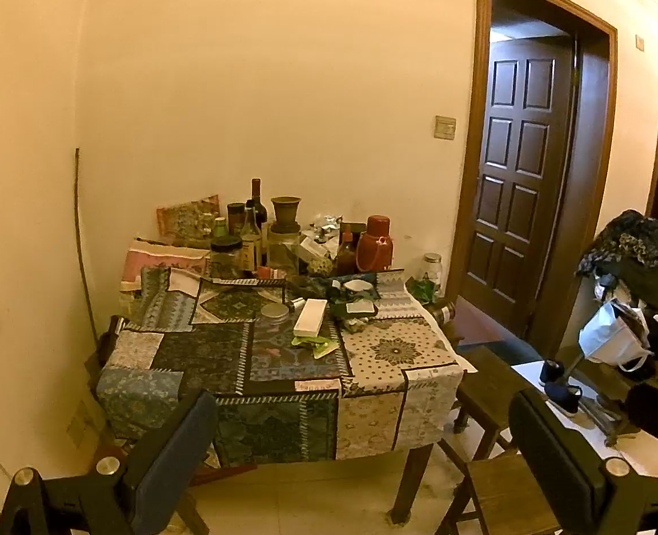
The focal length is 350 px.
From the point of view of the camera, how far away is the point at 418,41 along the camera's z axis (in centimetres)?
104.6

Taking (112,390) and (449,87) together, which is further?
(449,87)

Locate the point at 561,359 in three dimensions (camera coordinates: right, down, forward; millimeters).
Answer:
(1346, 519, 1659)

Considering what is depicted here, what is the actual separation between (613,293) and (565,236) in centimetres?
47.0

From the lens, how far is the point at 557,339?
5.545ft

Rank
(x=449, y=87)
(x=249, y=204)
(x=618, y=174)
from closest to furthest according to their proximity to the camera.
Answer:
(x=249, y=204)
(x=449, y=87)
(x=618, y=174)

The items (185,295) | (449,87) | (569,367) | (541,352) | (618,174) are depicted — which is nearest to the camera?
(185,295)

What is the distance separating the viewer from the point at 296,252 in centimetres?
100.7

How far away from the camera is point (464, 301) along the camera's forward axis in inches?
95.99

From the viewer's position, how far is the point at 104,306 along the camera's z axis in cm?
123.3

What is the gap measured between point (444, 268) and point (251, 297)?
85.1 centimetres

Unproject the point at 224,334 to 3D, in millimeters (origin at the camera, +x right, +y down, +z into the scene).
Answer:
(-236, 147, 753)

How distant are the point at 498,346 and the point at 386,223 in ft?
4.60

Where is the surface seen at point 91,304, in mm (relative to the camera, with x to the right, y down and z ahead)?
(-993, 131, 1206)

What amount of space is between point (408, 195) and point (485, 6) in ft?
2.84

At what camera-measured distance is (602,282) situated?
131.0cm

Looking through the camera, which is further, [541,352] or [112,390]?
[541,352]

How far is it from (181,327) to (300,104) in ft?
2.62

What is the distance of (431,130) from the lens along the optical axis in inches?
46.72

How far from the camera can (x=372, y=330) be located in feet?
2.59

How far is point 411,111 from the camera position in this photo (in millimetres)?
1153

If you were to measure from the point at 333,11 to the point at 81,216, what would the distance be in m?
1.17

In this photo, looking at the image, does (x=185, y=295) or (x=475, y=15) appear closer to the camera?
(x=185, y=295)
